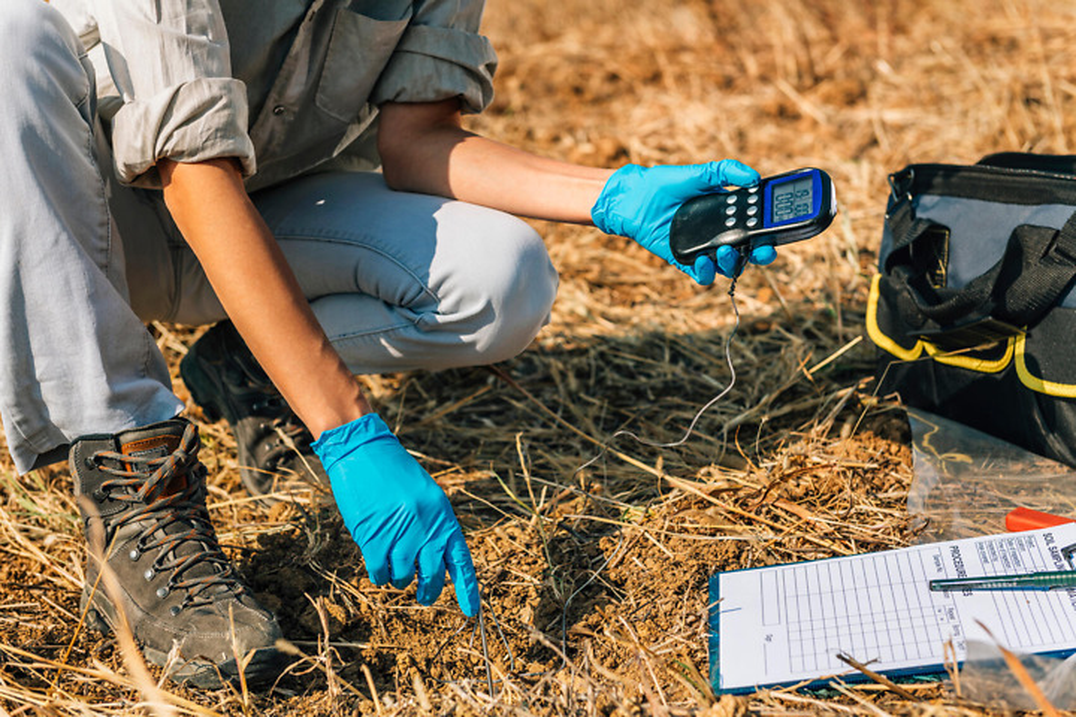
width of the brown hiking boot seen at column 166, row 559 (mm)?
It measures about 121 millimeters.
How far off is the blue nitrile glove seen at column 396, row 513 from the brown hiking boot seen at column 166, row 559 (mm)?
Just about 214 millimeters.
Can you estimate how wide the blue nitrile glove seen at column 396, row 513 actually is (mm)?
Roughly 77 millimeters.
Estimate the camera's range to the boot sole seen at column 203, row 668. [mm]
Its depth is about 1134 millimeters.
